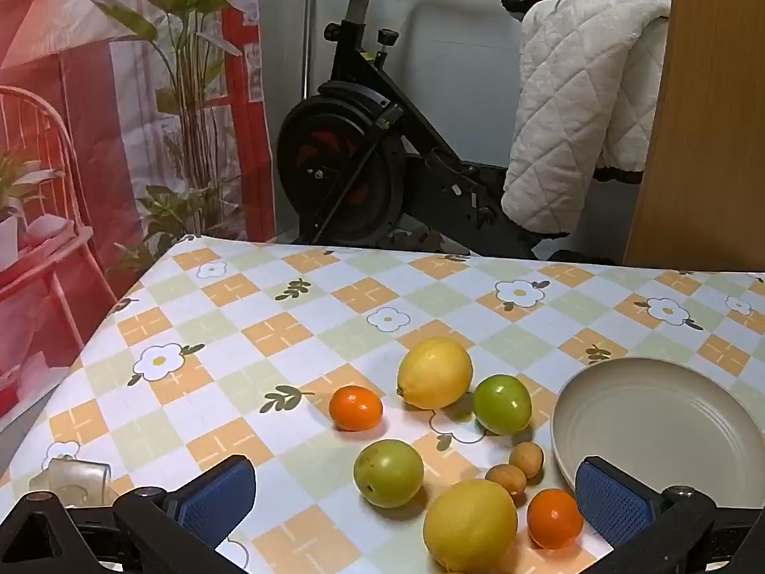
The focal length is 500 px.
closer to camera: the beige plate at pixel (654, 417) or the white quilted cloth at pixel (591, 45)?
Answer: the beige plate
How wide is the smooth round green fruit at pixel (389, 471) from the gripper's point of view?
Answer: approx. 4.6 centimeters
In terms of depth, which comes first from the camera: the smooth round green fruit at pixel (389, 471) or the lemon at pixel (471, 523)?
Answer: the lemon
